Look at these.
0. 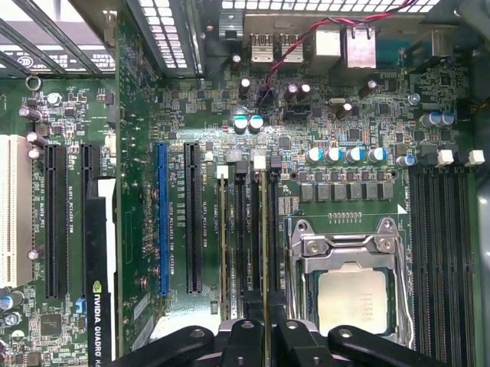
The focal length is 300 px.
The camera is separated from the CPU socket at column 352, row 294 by 18.5 centimetres.
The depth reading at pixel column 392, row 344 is 10.0 centimetres.
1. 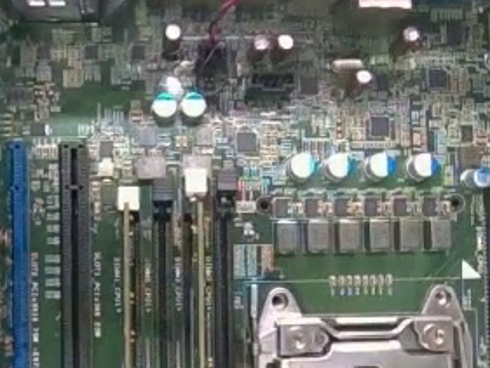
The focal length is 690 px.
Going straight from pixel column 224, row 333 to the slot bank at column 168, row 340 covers 1.9 centimetres.
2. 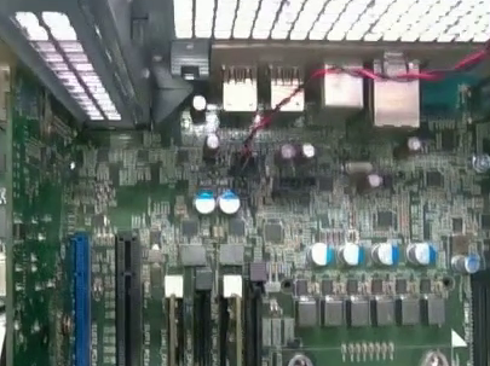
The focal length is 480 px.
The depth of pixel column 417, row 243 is 20.0 centimetres.
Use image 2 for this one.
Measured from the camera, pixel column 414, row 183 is 20.3 centimetres away.
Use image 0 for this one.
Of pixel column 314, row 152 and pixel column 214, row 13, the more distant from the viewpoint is pixel column 314, row 152.
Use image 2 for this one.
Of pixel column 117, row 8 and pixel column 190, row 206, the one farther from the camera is pixel column 190, row 206.
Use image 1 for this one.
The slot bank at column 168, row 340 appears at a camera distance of 22.5 centimetres.
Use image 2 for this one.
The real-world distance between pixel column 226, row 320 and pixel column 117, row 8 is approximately 12.1 centimetres.
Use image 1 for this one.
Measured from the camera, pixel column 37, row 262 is 22.4 centimetres away.
